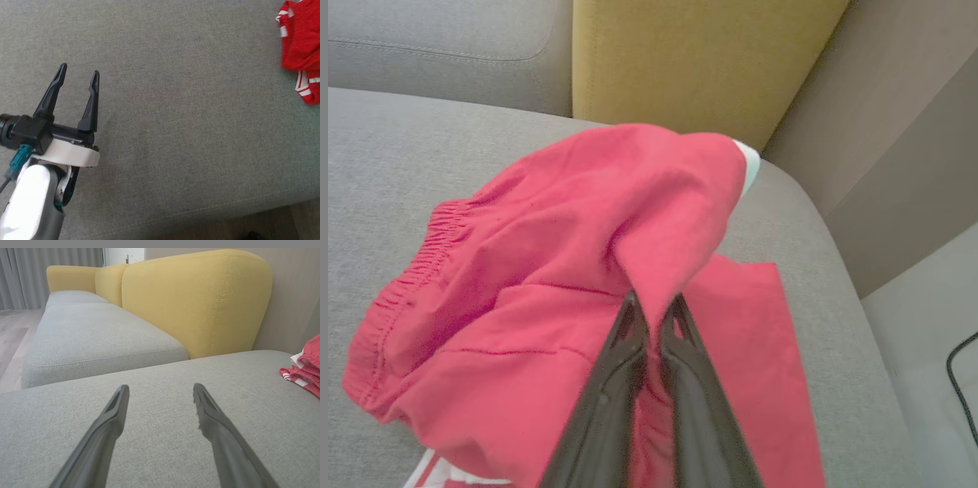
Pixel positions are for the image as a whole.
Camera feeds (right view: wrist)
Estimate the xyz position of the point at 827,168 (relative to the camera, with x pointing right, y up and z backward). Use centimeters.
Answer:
(22.1, 9.5, -42.9)

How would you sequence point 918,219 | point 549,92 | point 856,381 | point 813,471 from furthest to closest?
1. point 549,92
2. point 918,219
3. point 856,381
4. point 813,471

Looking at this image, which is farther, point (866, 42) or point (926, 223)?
point (926, 223)

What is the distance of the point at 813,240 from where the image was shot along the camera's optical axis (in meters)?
0.35

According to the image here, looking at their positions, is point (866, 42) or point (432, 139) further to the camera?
point (866, 42)

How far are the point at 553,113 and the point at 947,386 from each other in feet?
2.26

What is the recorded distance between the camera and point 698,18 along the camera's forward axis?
0.37 m

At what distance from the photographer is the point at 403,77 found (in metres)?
0.44

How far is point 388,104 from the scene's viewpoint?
31.0 centimetres

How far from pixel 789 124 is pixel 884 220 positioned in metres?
0.19

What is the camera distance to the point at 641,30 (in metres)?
0.38

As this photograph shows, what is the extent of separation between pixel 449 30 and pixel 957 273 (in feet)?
2.51

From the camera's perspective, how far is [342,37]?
413 mm

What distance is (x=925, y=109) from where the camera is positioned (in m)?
0.31

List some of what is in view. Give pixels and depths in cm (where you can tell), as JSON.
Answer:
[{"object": "yellow backrest", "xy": [703, 62], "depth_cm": 40.9}, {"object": "dark cable", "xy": [951, 355]}, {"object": "red garment", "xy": [540, 284]}]

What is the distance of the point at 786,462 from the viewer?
0.581 feet

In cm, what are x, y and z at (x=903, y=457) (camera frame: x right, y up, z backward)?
(17.3, -14.6, -21.3)

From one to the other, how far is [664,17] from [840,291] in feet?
1.10
